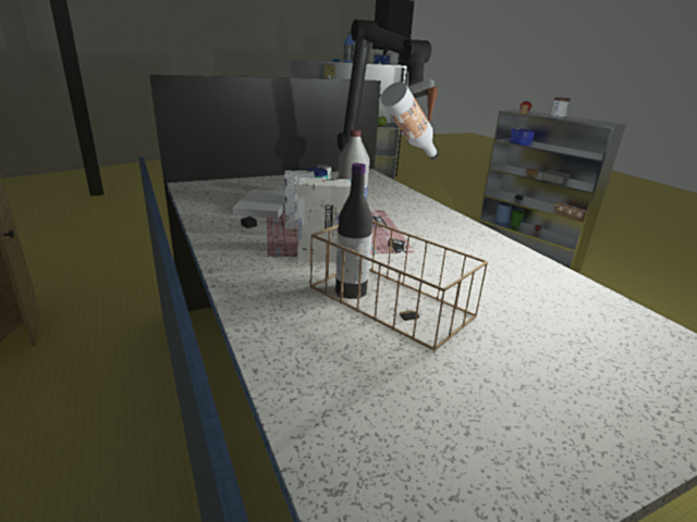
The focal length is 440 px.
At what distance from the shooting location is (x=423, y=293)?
41.10 inches

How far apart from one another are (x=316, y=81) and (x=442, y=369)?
1439 millimetres

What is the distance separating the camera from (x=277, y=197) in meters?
1.579

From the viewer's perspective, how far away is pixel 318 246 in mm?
1159

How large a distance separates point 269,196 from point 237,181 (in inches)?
12.50

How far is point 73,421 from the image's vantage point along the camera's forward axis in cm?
141.7

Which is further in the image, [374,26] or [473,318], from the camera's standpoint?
[374,26]

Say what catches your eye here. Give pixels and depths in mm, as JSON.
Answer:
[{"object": "bottle", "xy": [354, 237], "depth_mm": 948}, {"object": "box", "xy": [261, 203], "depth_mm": 1506}]

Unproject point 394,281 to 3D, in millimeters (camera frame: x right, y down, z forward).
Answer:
(114, 50, 1092)

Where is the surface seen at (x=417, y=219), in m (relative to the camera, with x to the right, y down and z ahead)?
(0.238, -0.144, 1.526)

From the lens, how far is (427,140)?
4.217 ft

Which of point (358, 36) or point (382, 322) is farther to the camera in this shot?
point (358, 36)

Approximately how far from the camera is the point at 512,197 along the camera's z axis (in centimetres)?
274.0

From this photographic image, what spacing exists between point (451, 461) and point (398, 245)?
0.726 metres

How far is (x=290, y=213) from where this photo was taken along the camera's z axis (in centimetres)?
136.3

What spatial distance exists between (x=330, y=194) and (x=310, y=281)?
22.5 cm

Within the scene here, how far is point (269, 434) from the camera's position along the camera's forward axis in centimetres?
65.0

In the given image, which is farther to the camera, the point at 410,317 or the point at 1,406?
the point at 1,406
